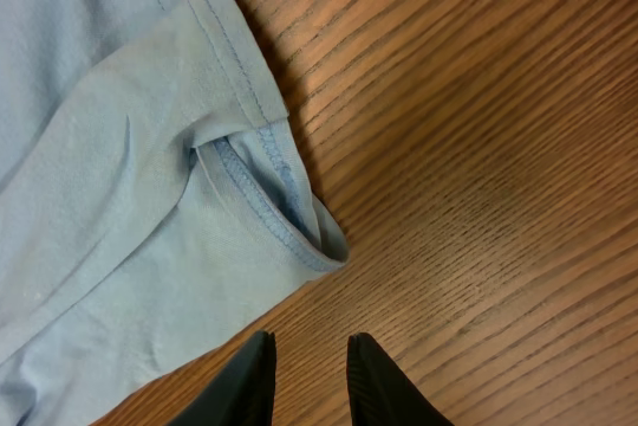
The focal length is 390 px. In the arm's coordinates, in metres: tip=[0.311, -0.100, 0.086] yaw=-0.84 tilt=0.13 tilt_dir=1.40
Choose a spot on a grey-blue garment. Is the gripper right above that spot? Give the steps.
Grey-blue garment: pixel (136, 225)
Where the gripper would land: (327, 222)
Error right in the image ≈ -0.097 m
Error up in the image ≈ -0.005 m
Image right, in the arm's axes = (cos(yaw), sin(yaw)) = (cos(-0.84), sin(-0.84)) = (0.667, -0.745)
Image up, in the arm's axes = (-sin(yaw), cos(yaw)) = (0.745, 0.667)
Move = error right × image right + error up × image up = -0.097 × (0.667, -0.745) + (-0.005) × (0.745, 0.667) = (-0.068, 0.069) m
New position = tip + move = (0.311, -0.100) + (-0.068, 0.069) = (0.243, -0.031) m
Distance to move = √((-0.068)² + 0.069²) = 0.097 m
Lined up (within 0.02 m)? 0.097 ≥ 0.02, so no
